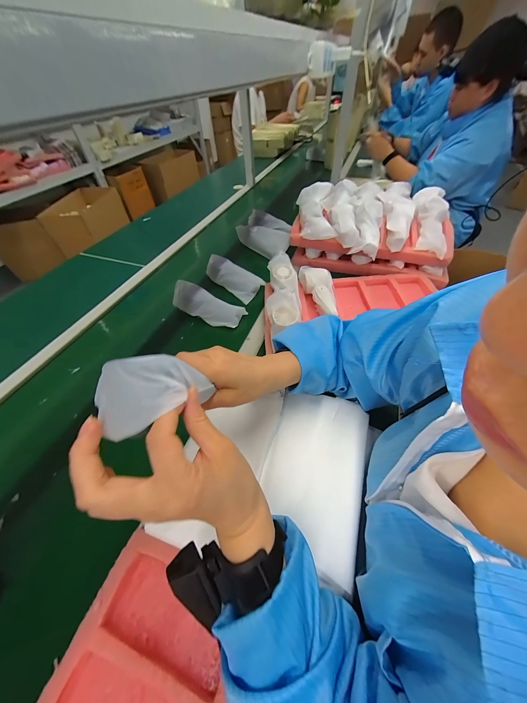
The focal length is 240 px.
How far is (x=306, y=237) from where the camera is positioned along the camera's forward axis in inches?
25.14

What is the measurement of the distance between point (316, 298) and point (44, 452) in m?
0.62

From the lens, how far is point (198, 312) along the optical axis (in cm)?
58.7

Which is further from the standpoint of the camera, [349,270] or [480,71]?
[480,71]

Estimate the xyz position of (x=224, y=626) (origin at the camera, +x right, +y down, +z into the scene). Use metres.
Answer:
(-0.029, 0.209, 0.181)

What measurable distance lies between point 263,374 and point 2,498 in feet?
1.51

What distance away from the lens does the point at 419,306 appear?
0.28 metres

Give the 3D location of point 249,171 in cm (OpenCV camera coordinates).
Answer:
(-7.0, -87.6, 116.4)

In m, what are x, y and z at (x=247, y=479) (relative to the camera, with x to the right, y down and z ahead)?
(-0.014, 0.108, 0.202)

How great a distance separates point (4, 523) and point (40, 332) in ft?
1.97

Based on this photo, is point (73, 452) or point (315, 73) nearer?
point (73, 452)

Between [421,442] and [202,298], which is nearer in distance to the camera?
[421,442]

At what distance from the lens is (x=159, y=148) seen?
1.97 m

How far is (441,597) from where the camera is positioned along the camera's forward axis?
15.7cm

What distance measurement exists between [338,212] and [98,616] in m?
0.86

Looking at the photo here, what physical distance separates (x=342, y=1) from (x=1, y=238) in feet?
6.49

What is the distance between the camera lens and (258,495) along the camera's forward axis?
0.21 meters

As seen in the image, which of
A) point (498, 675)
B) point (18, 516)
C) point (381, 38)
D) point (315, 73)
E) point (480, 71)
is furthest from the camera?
point (381, 38)

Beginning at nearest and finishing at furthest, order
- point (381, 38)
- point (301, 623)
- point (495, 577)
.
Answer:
point (495, 577)
point (301, 623)
point (381, 38)

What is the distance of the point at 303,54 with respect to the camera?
0.53 m

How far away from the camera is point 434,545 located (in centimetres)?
18.6

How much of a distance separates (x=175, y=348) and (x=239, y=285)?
24.0cm

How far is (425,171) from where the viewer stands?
3.142 feet
